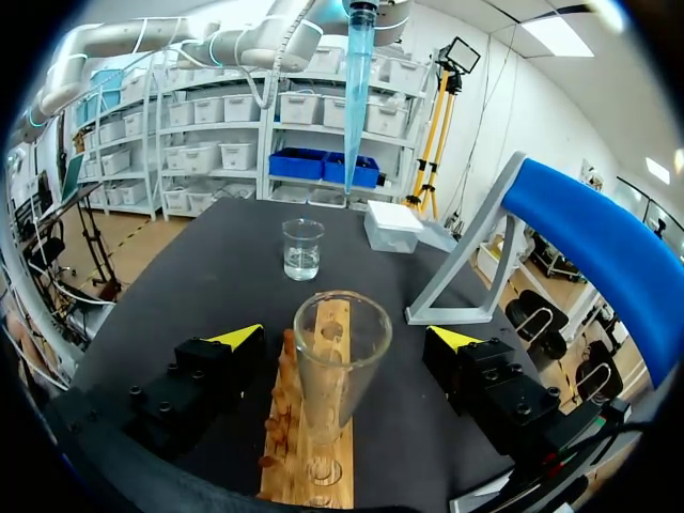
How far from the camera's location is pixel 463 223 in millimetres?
2456

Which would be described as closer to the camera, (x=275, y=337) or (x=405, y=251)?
(x=275, y=337)

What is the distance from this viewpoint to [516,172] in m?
0.191

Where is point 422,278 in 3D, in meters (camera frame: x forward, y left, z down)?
(0.417, -0.147, 0.055)

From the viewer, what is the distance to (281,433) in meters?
0.140

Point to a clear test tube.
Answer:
(340,358)

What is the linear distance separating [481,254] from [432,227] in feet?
5.825

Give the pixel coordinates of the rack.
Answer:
[311, 450]

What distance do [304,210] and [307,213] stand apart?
0.77 inches

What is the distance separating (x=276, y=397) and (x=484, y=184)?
2.811 meters

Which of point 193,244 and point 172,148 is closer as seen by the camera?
point 193,244

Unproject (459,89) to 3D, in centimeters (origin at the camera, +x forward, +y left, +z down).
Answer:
(129.0, -89.5, -128.1)

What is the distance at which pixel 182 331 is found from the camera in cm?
22.7

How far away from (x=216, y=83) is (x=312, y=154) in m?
1.231

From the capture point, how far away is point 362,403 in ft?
0.668

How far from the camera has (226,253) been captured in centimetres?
38.4

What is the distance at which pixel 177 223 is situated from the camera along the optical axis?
71.03 inches

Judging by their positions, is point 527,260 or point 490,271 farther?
point 527,260

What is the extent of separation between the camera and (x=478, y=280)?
438 millimetres
